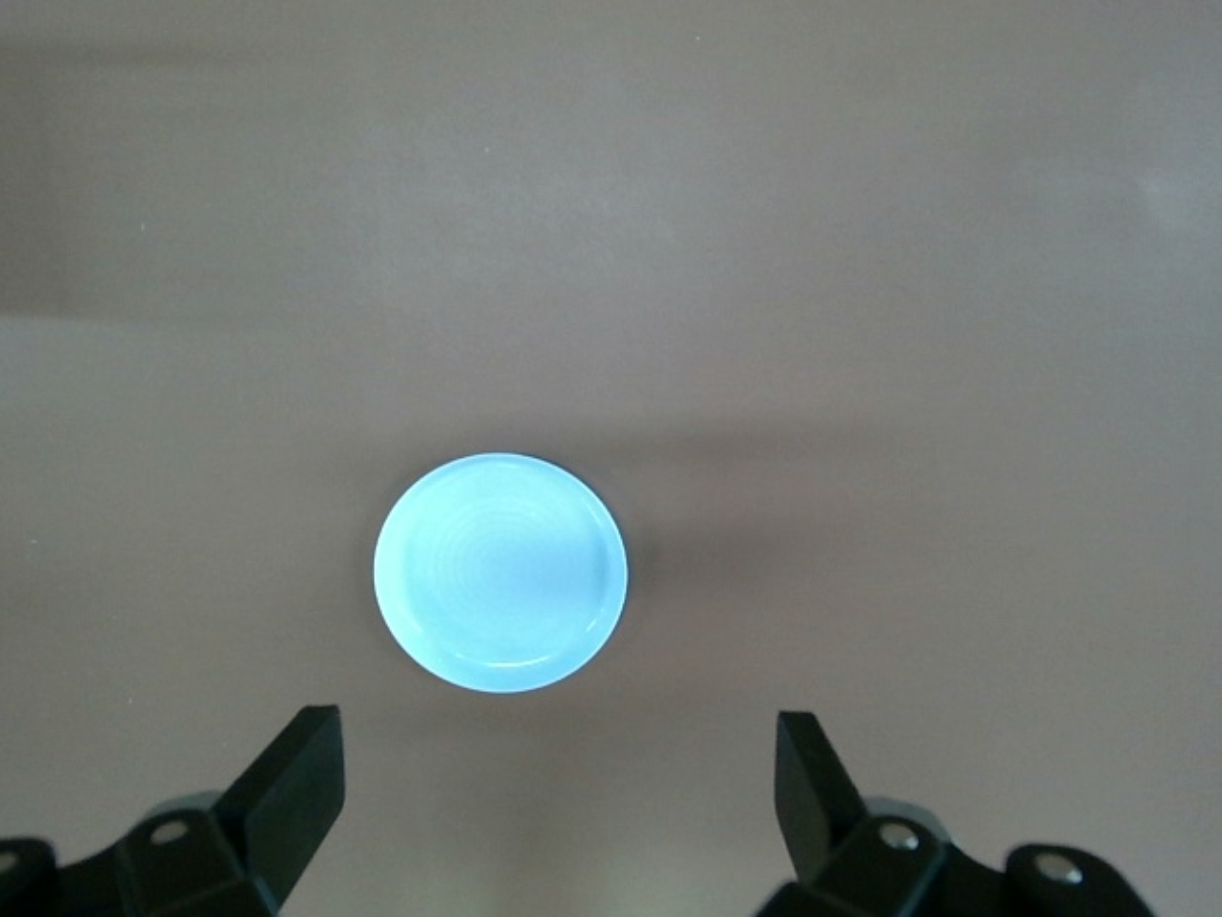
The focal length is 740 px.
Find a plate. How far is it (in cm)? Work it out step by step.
Position in the image: (499, 554)
Opposite edges: (375, 573), (627, 573)
Span in pixels = 627 - 375 = 252 px
Real span ≈ 18.6 cm
Distance = focal length * real span / span in pixels = 740 * 18.6 / 252 = 54.6 cm
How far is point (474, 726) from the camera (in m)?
0.584
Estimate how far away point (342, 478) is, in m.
0.541
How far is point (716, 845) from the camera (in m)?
0.614
